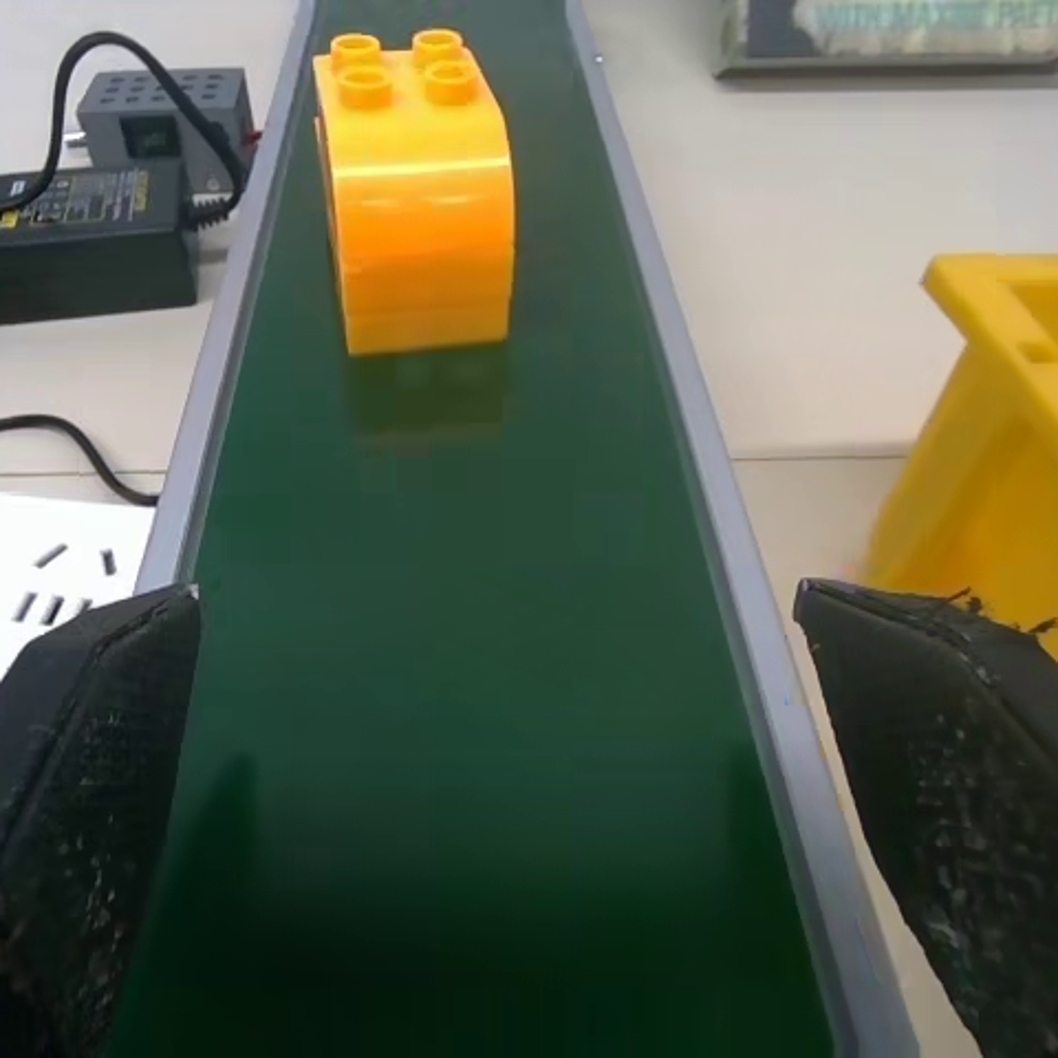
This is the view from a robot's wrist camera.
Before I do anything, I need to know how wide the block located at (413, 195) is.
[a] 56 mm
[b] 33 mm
[b]
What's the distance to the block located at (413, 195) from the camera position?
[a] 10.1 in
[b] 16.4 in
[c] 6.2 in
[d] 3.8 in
[c]
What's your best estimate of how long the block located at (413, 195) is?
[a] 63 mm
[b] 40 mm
[a]
